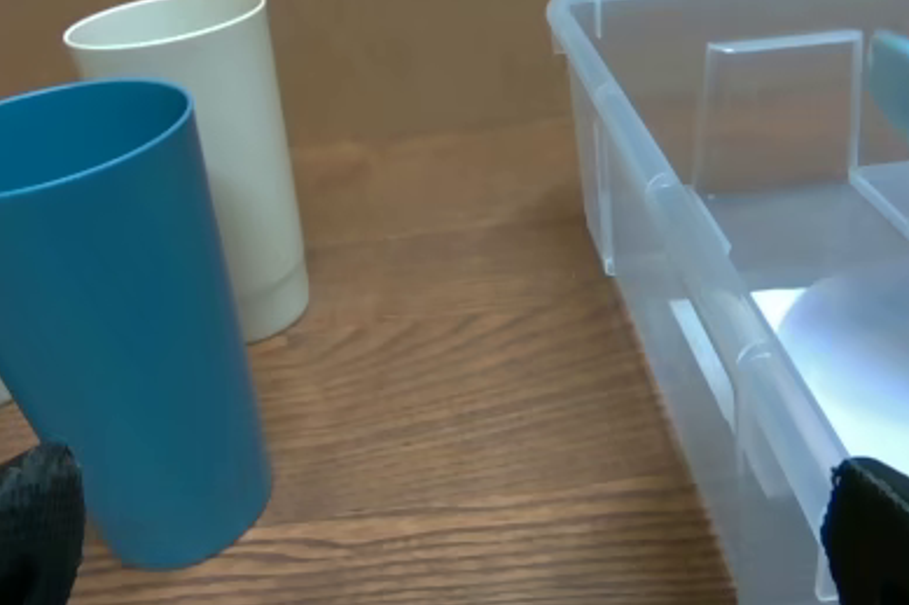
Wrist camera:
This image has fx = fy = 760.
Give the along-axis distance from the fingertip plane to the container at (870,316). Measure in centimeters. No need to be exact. approximately 21 cm
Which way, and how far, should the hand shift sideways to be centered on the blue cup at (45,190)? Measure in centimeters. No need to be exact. 11 cm left
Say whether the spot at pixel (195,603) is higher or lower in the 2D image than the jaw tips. lower
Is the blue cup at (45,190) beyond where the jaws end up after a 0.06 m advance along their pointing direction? yep
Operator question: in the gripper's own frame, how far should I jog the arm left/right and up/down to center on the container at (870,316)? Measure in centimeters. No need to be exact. 18 cm right, then 12 cm down
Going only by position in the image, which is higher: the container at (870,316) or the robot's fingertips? the container at (870,316)
